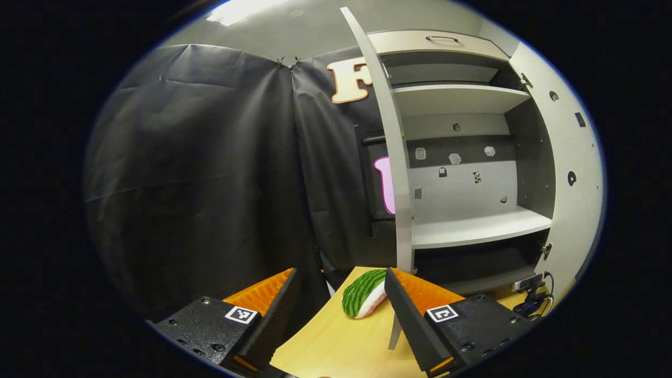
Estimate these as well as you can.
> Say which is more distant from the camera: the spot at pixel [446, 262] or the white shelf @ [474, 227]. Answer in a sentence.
Given the spot at pixel [446, 262] and the white shelf @ [474, 227], the farther one from the lens is the spot at pixel [446, 262].
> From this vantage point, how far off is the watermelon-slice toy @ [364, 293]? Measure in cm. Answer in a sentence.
The distance between the lens and the watermelon-slice toy @ [364, 293] is 48.0 centimetres.
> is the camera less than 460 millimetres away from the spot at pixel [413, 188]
no
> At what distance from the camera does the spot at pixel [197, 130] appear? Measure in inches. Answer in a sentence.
The distance from the camera to the spot at pixel [197, 130] is 14.5 inches.
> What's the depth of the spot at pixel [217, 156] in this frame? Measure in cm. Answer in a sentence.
The z-distance from the camera to the spot at pixel [217, 156] is 43.3 centimetres.
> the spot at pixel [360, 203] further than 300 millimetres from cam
yes
